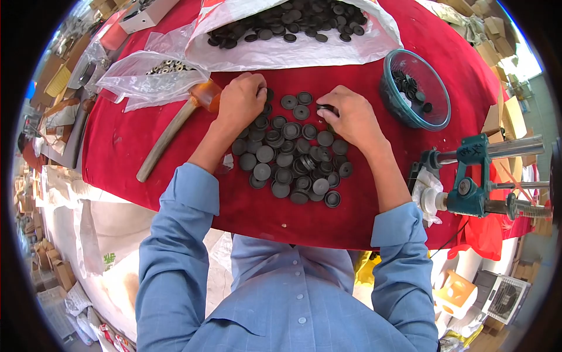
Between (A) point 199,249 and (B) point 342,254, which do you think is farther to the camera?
(B) point 342,254

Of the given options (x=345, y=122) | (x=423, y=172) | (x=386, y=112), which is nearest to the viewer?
(x=345, y=122)

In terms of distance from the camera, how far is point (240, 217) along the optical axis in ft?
1.135

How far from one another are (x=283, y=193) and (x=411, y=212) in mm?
239

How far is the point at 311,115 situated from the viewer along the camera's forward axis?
35.9cm

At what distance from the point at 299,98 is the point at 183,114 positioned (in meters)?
0.247

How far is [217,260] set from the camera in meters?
1.003

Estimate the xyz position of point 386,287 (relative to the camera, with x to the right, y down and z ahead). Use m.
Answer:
(0.176, 0.185, 0.247)

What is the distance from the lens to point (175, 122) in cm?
30.7

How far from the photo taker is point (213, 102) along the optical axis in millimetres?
304

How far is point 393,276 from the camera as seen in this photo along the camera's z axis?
235 millimetres

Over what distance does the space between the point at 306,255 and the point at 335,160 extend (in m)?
0.267

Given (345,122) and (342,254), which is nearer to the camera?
(345,122)

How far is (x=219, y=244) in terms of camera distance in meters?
1.011

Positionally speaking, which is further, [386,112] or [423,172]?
[386,112]

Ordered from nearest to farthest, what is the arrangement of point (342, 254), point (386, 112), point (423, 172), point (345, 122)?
point (345, 122) → point (423, 172) → point (386, 112) → point (342, 254)

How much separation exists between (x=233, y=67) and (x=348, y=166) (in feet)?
1.066

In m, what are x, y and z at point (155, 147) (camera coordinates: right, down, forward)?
(-0.292, -0.079, 0.309)

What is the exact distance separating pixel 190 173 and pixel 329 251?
436mm

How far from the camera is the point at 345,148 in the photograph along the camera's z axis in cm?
34.7

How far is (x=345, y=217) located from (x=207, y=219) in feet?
0.885

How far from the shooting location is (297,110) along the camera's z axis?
0.352 m

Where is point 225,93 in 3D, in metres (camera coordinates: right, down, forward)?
(-0.113, -0.162, 0.280)
